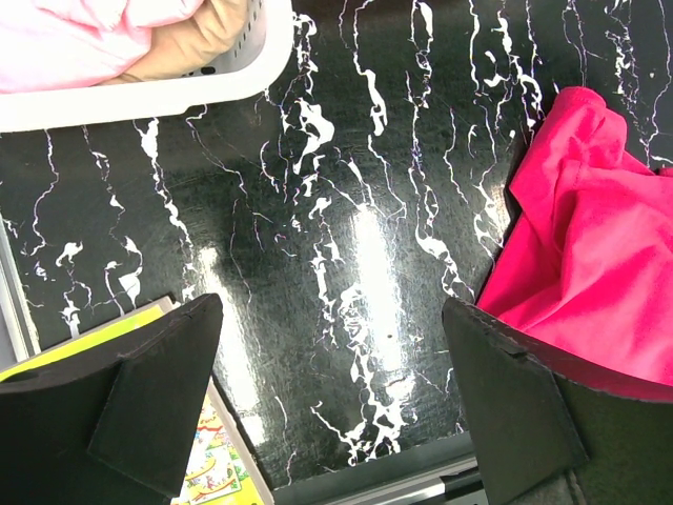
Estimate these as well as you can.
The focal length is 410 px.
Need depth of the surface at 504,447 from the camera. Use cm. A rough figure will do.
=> 10cm
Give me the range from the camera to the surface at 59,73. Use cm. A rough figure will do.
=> 25cm
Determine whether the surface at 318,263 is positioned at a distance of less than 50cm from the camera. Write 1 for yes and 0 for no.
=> 1
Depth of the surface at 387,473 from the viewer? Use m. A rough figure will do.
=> 0.37m
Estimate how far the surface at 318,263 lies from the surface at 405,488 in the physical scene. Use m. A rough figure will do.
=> 0.22m
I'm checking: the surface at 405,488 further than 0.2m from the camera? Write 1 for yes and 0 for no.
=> 1
